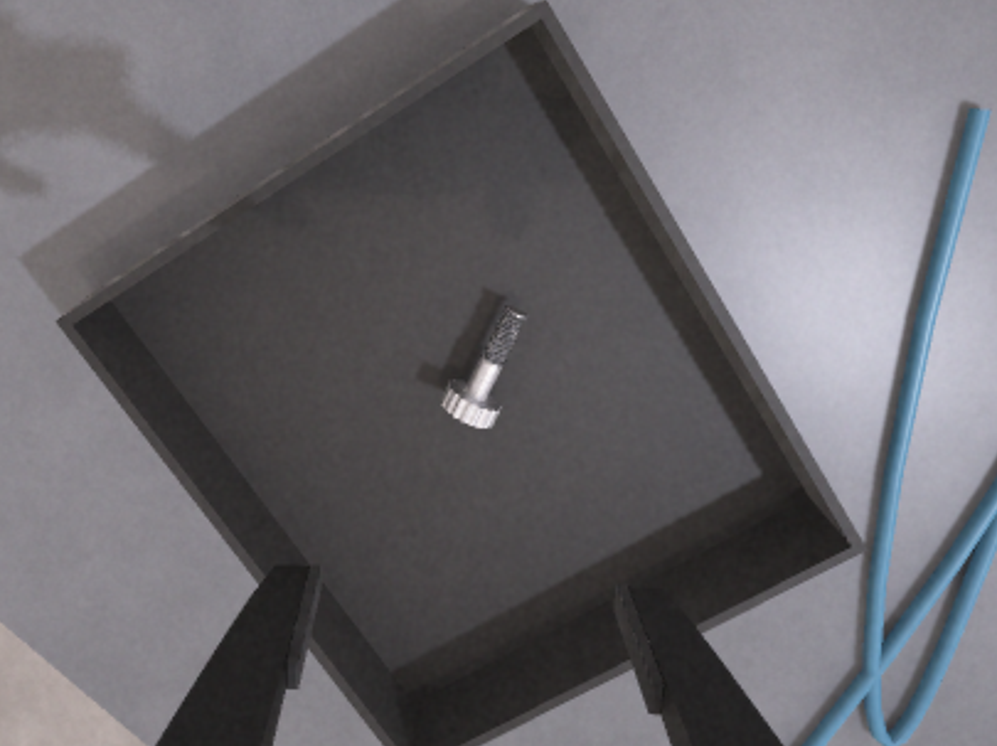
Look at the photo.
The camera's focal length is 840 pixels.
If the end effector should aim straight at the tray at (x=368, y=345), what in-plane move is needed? Move the gripper 29 mm to the left and 2 mm up.
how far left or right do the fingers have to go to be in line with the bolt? My estimate is 8 mm to the right.
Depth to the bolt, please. About 274 mm.
